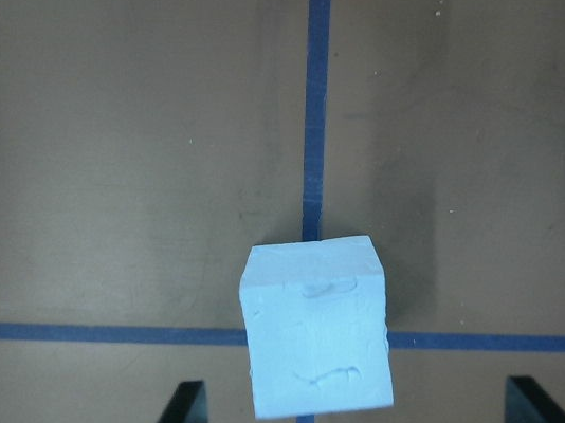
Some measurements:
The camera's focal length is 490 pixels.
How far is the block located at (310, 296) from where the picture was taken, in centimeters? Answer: About 19.8 centimeters.
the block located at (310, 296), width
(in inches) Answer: 2.2 inches wide.
